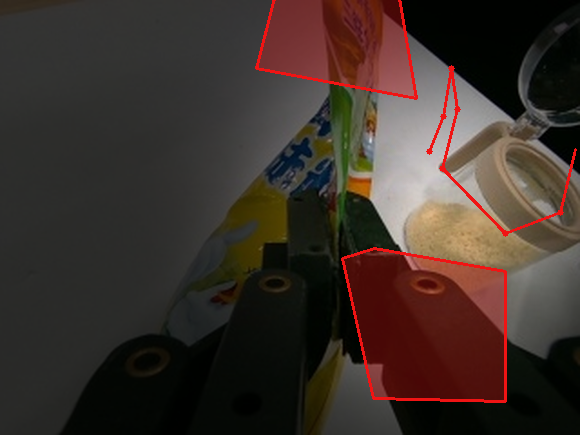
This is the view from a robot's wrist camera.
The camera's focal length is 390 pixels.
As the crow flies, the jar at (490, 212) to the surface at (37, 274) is 25.4 centimetres.
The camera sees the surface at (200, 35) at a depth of 33.4 centimetres.
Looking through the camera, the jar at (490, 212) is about 24.6 centimetres away.
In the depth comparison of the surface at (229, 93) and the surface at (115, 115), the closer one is the surface at (115, 115).
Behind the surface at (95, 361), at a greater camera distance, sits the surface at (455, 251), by 9.5 centimetres.
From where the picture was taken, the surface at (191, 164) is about 25.8 centimetres away.
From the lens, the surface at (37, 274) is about 18.4 centimetres away.
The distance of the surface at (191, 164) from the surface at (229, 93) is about 8.4 centimetres.
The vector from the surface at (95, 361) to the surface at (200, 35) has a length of 27.2 centimetres.
